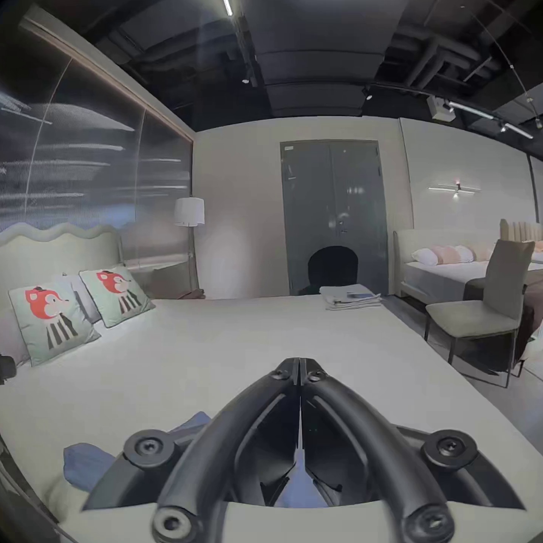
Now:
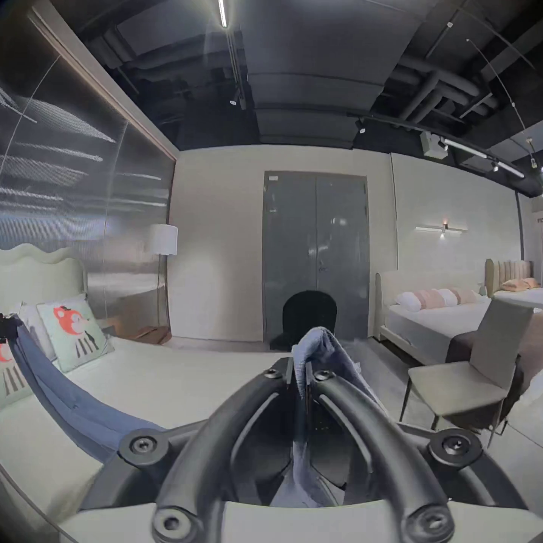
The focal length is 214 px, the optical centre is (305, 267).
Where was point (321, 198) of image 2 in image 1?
[336, 164]
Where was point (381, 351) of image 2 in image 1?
[403, 306]
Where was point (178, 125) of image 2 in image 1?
[191, 109]
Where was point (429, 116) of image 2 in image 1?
[433, 81]
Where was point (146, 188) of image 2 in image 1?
[167, 171]
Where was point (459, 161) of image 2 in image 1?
[467, 123]
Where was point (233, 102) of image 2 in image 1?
[245, 80]
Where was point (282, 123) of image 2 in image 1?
[292, 96]
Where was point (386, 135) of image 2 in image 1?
[394, 100]
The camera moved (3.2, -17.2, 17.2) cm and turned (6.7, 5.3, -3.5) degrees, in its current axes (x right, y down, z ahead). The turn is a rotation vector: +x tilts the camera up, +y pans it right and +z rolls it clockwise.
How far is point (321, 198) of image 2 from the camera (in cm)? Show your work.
In image 1: (336, 164)
Lens distortion: too large to triangulate
Depth: about 284.1 cm
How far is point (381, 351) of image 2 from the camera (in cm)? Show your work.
In image 1: (403, 306)
Lens distortion: too large to triangulate
Depth: about 243.3 cm
